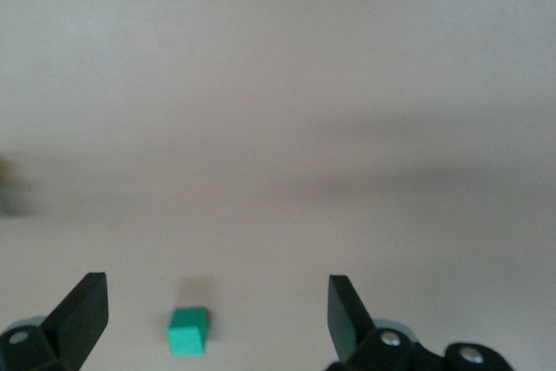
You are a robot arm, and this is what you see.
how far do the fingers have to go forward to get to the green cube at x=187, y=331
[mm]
361mm
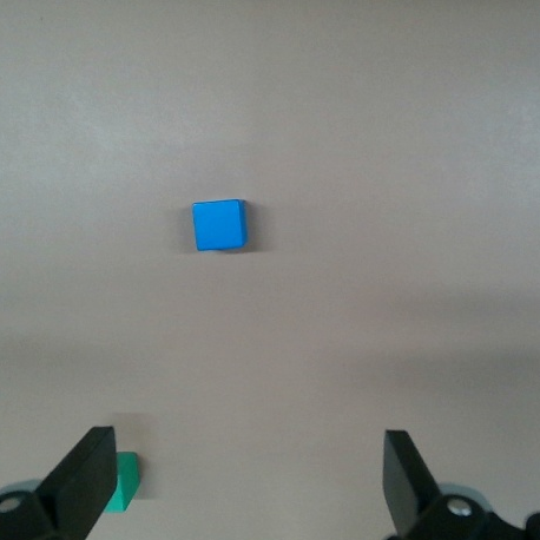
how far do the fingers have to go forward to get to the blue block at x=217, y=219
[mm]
322mm
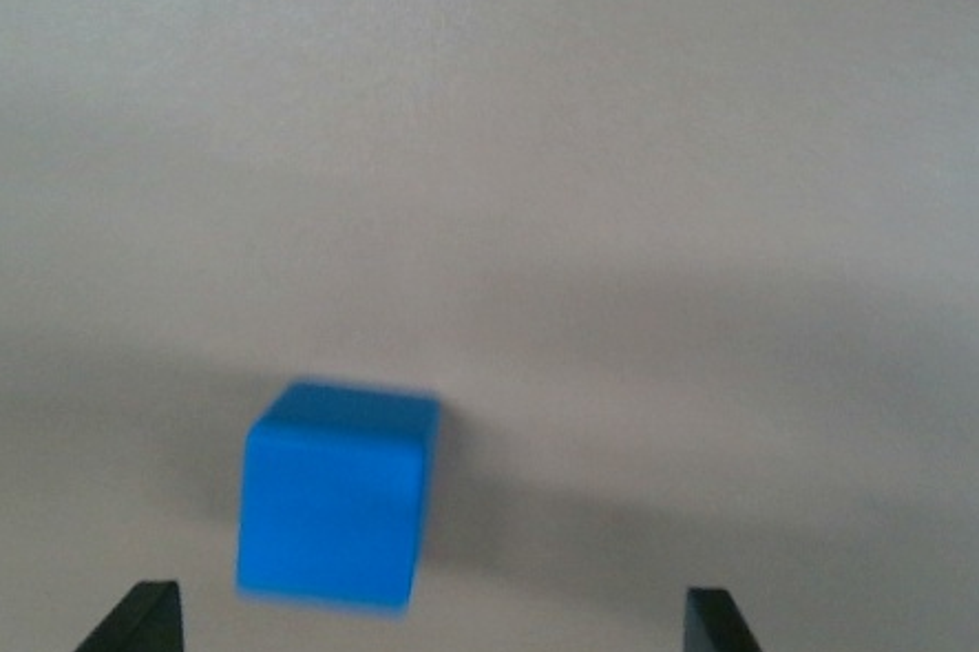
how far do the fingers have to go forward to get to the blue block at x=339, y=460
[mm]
68mm
